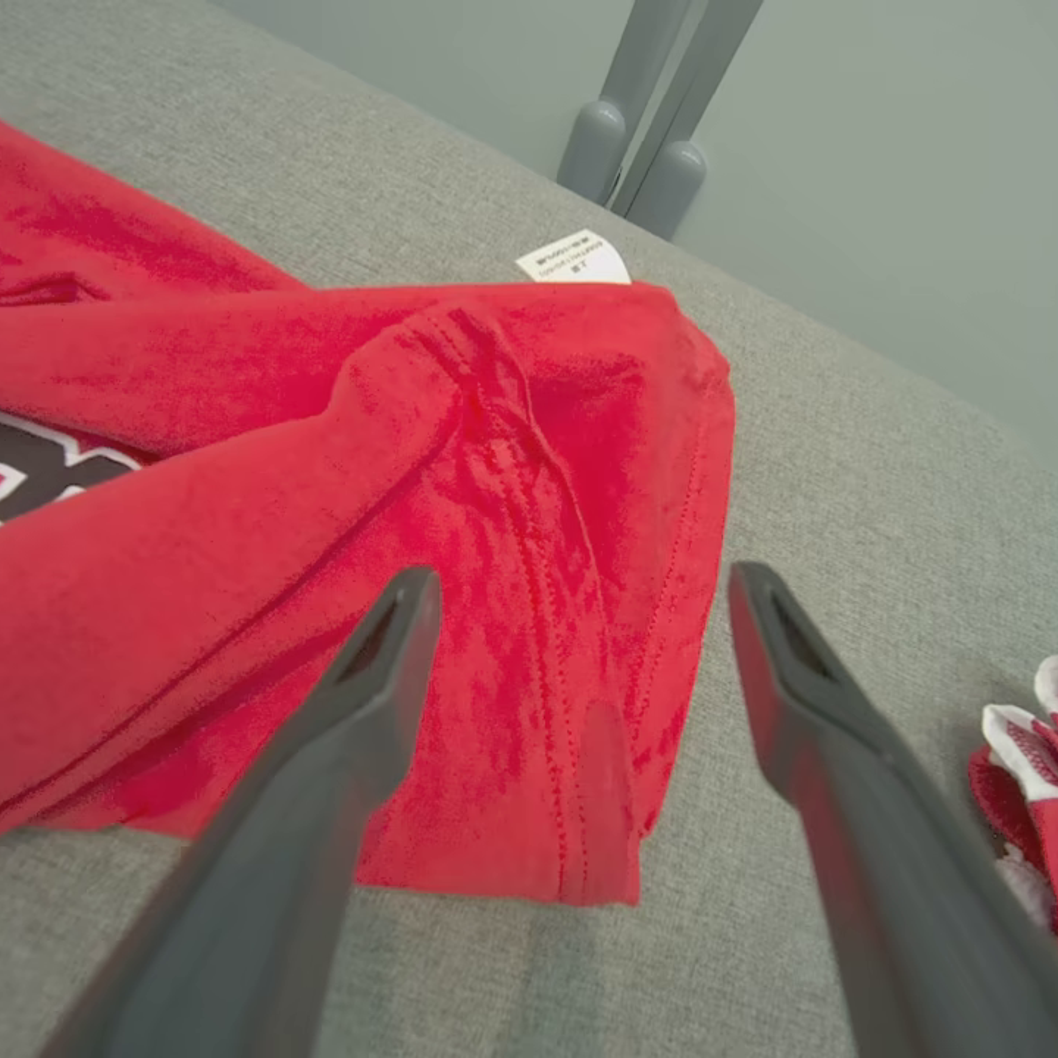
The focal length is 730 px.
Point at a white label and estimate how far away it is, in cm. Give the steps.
Location: (579, 259)
Edges: (525, 254), (619, 256)
Span in the image = √((619 − 525)² + (256 − 254)²) = 94 px
True span ≈ 2.8 cm
Distance from the camera = focal length × true span / span in the image = 730 × 2.8 / 94 = 21.7 cm
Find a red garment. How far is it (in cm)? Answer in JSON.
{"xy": [58, 673], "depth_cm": 12.4}
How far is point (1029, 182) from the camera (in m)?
0.497
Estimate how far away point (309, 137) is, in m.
0.268
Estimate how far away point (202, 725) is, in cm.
14.9
